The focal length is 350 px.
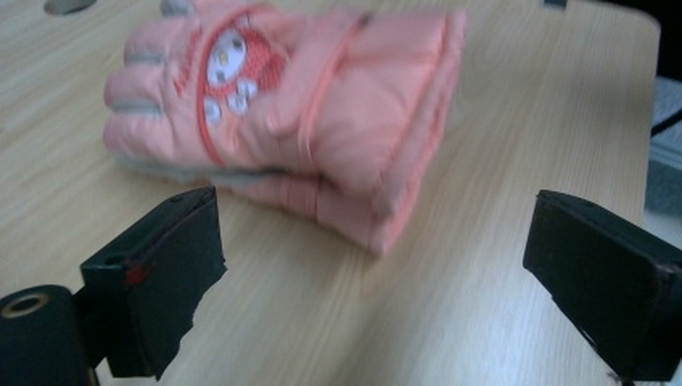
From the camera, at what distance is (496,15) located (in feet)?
1.085

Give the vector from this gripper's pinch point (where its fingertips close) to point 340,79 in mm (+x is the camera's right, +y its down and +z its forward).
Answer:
(-10, -55, 32)

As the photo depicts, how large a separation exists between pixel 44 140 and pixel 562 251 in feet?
1.029

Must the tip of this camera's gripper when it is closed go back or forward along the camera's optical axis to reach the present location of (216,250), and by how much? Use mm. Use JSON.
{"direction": "back", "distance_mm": 25}

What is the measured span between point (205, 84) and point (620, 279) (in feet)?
0.550

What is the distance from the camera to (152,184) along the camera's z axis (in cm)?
22.4

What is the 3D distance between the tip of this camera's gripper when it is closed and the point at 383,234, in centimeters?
6.9

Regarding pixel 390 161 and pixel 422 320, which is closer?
pixel 390 161

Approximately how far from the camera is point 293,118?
14.6 centimetres

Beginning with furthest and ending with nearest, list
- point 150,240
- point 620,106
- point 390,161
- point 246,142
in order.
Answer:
point 620,106 → point 246,142 → point 390,161 → point 150,240

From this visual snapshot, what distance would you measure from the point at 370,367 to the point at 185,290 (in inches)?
4.66

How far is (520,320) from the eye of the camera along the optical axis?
0.580ft

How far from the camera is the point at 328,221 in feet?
0.622

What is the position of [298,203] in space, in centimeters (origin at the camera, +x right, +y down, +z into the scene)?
(-2.4, 0.6, 19.4)

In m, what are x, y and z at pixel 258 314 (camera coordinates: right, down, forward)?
(-0.043, 0.062, 0.179)

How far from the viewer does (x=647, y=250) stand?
6.1 centimetres

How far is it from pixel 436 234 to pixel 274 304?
9.9 centimetres

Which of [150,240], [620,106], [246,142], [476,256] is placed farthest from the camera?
[620,106]

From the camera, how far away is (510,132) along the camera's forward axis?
0.247 m

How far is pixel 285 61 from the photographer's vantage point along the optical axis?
0.527 feet

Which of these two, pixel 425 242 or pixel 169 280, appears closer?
pixel 169 280

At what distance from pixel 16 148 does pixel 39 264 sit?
0.336 ft

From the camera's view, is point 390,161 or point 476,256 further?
point 476,256

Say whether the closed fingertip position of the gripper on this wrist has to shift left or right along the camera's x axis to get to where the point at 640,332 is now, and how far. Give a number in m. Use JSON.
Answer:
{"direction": "right", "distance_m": 0.043}

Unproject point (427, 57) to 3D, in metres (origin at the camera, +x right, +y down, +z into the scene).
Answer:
(0.035, -0.056, 0.143)

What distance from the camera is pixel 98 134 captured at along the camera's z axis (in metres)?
0.249

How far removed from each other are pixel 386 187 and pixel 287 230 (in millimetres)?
84
